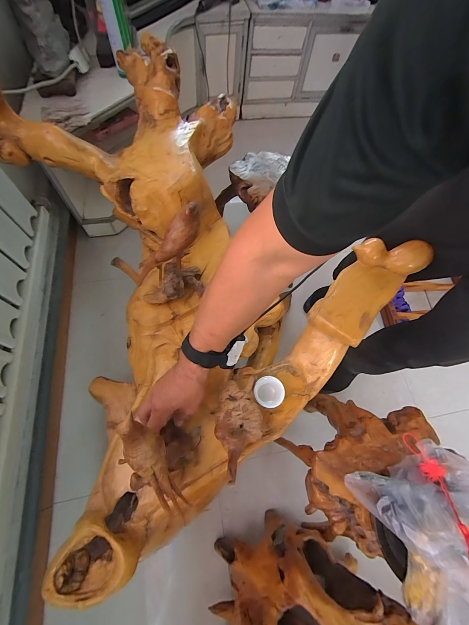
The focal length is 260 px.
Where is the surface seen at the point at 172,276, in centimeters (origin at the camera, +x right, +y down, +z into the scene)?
(-13.9, -8.0, 57.8)

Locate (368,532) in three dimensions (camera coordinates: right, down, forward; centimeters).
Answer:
(26.0, 42.8, 50.4)

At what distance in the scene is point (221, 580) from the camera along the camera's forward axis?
835 mm

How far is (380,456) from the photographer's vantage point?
54.7cm

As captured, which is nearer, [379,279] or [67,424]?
[379,279]

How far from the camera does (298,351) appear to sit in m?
0.587

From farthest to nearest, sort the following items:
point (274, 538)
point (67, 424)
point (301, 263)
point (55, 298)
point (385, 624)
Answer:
1. point (55, 298)
2. point (67, 424)
3. point (274, 538)
4. point (385, 624)
5. point (301, 263)

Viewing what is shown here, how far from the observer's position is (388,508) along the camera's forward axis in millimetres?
427

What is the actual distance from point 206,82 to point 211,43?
0.178 meters

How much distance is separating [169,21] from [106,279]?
1253mm

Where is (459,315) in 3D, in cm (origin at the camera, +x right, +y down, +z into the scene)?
(48.4, 0.6, 55.8)

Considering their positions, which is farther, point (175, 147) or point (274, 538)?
point (274, 538)

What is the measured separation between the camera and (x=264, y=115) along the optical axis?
1.748 meters

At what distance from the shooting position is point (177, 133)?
65.0 centimetres

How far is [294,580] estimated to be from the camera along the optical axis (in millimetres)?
543

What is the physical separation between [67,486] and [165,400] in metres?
0.723

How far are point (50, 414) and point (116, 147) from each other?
1112 mm

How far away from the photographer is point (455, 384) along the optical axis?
104.1 cm

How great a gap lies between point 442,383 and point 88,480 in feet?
4.495

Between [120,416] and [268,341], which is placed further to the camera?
[268,341]

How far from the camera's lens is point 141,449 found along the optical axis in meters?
0.360

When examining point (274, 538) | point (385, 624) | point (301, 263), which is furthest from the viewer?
point (274, 538)

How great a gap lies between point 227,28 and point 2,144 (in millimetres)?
1495
